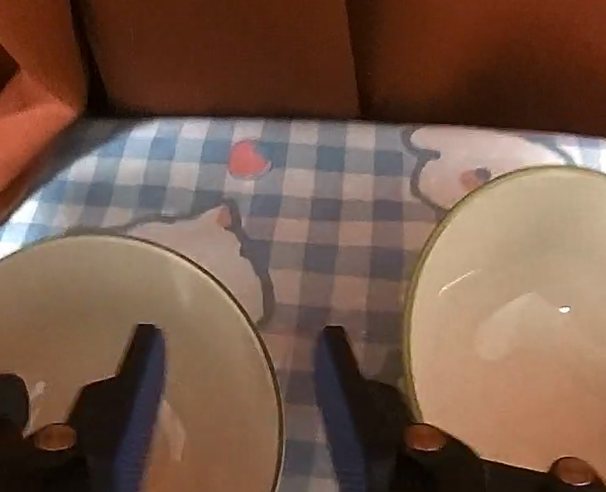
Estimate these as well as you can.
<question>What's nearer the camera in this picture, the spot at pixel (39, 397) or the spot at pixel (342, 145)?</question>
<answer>spot at pixel (39, 397)</answer>
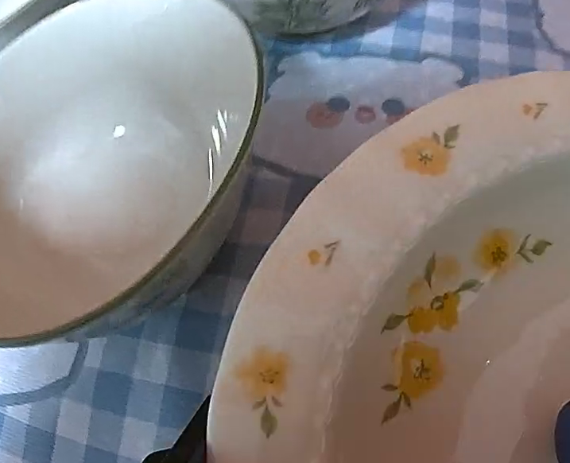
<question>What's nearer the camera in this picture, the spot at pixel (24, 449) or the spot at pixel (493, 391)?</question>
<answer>spot at pixel (493, 391)</answer>
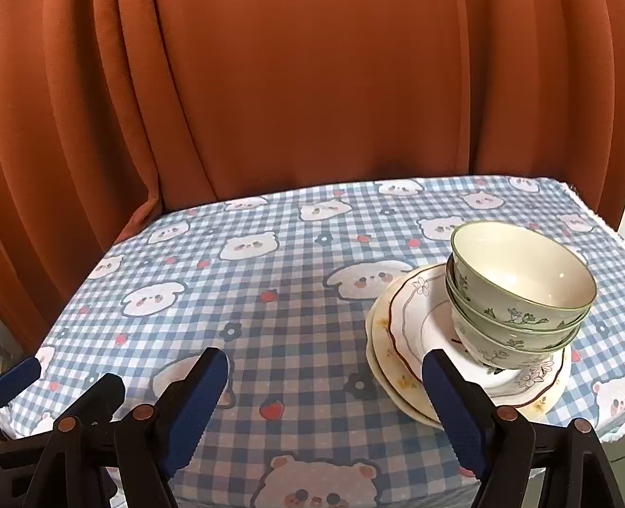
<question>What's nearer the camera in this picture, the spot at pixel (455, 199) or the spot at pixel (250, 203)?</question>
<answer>spot at pixel (455, 199)</answer>
